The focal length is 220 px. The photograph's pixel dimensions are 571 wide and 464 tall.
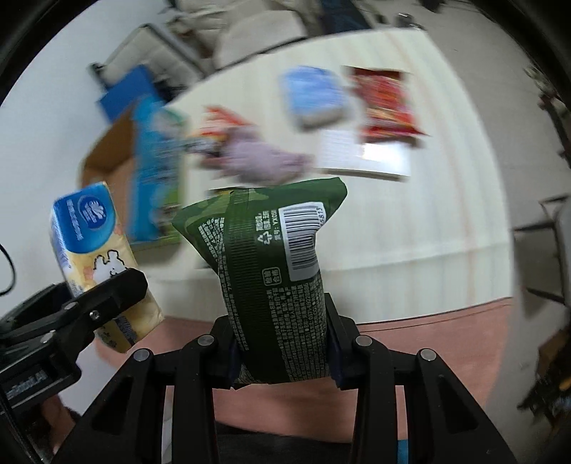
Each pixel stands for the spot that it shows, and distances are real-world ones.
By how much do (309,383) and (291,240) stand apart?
20.6 centimetres

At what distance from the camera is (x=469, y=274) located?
5.95 inches

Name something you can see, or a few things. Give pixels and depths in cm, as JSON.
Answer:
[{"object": "purple cloth", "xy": [264, 161], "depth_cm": 22.4}, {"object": "red snack bag", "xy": [385, 104], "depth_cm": 17.7}, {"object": "pale blue pack", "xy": [314, 96], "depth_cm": 20.3}, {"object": "green snack bag", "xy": [271, 271], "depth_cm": 7.6}, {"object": "white booklet", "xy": [368, 157], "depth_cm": 18.7}]

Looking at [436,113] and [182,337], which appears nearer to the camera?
[436,113]

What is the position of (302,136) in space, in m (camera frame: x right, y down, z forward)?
(0.019, -0.110, 0.209)

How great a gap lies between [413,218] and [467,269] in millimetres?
76

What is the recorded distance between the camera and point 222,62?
620 mm

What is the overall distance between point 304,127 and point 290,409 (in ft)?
1.07

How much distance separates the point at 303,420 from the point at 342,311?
0.16 meters

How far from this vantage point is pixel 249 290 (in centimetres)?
7.7

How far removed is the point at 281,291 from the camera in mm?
77

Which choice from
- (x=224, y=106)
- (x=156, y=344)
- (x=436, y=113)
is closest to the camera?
(x=436, y=113)

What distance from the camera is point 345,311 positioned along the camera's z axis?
19.5 cm

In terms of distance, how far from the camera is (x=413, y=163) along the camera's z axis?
171mm

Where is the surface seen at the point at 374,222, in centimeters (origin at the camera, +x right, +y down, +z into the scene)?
(8.2, -1.8, 18.6)

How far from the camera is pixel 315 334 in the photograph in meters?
0.08

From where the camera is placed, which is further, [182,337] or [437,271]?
[182,337]

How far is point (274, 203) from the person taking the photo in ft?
0.28
